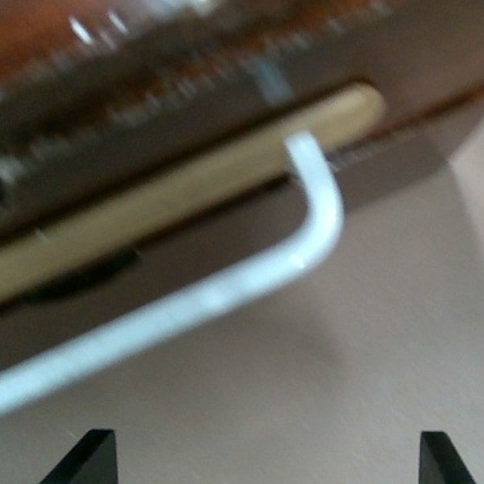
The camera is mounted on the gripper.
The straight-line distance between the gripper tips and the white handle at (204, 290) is 6.9 cm.
